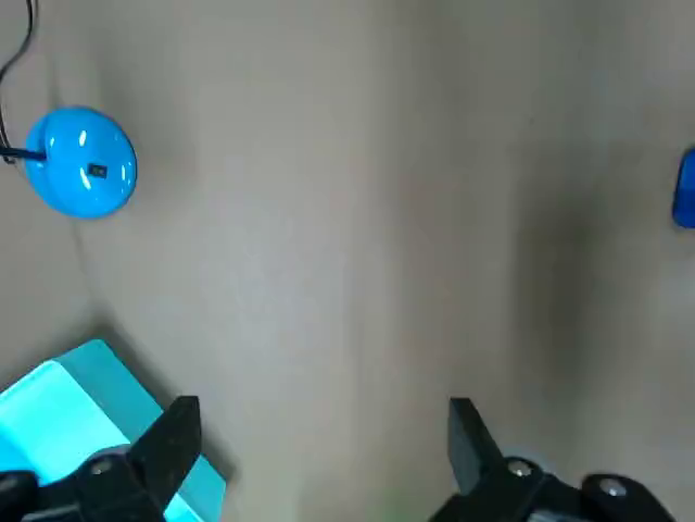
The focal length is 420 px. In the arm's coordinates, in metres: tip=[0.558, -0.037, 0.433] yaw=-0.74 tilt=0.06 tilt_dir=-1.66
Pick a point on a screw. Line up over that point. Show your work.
Screw: pixel (611, 486)
Where the gripper would land: (336, 248)
Gap right in the image ≈ 0.063 m
Gap up in the image ≈ 0.016 m (measured in the arm's xy plane; from this camera angle, the point appears below the landing spot)
Image right, in the arm's axes = (cos(yaw), sin(yaw)) = (cos(-0.74), sin(-0.74)) = (0.738, -0.674)
Image up, in the arm's axes = (-sin(yaw), cos(yaw)) = (0.674, 0.738)
Move = gap right × image right + gap up × image up = 0.063 × (0.738, -0.674) + 0.016 × (0.674, 0.738) = (0.057, -0.031) m
Target = tip + move = (0.558, -0.037) + (0.057, -0.031) = (0.615, -0.068) m
Length of the move = √(0.057² + (-0.031)²) = 0.065 m
Already lined up (within 0.02 m)? 0.065 ≥ 0.02, so no
